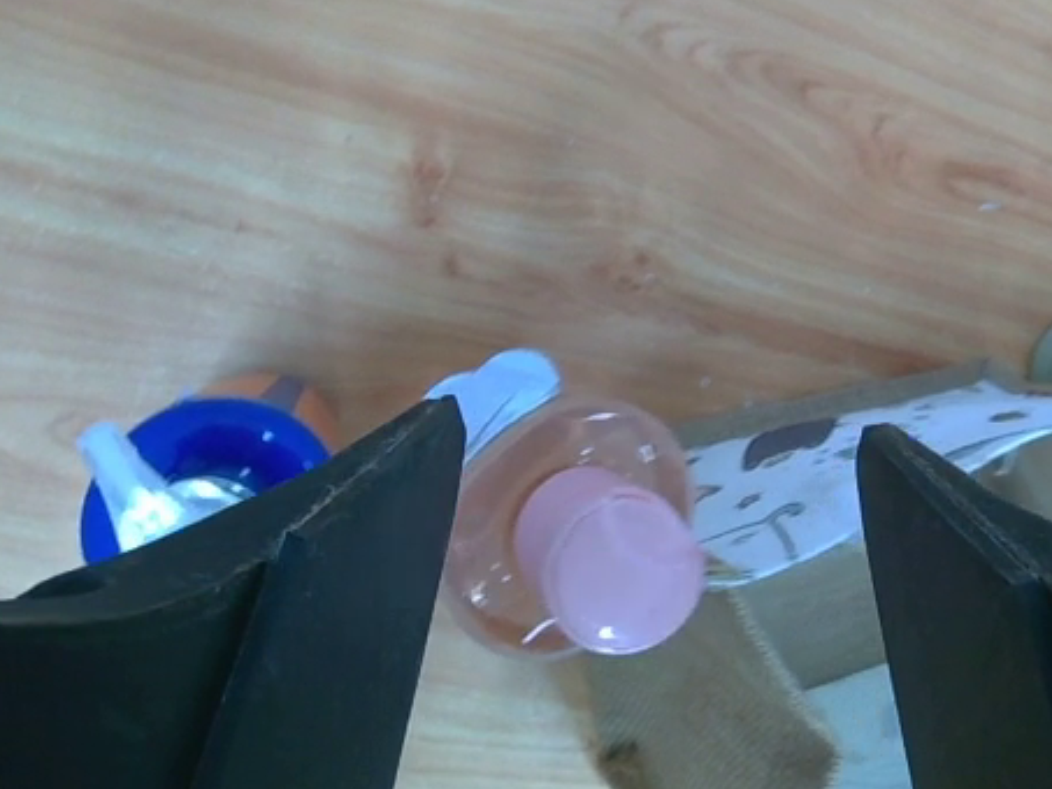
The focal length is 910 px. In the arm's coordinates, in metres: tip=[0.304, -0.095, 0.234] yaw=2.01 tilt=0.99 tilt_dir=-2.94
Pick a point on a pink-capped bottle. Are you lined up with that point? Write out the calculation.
Pink-capped bottle: at (600, 558)
Spot straight below the gripper: (578, 419)
Gap right in the picture ≈ -0.004 m
Gap up in the picture ≈ -0.023 m
Picture right, in the arm's axes = (cos(yaw), sin(yaw)) = (cos(2.01), sin(2.01)) = (-0.425, 0.905)
Picture up, in the arm's axes = (-sin(yaw), cos(yaw)) = (-0.905, -0.425)
Move = gap right × picture right + gap up × picture up = -0.004 × (-0.425, 0.905) + (-0.023) × (-0.905, -0.425) = (0.023, 0.006) m
New position = tip + move = (0.304, -0.095) + (0.023, 0.006) = (0.327, -0.089) m
Distance to move = √(0.023² + 0.006²) = 0.024 m
Lined up (within 0.02 m)? 0.024 ≥ 0.02, so no
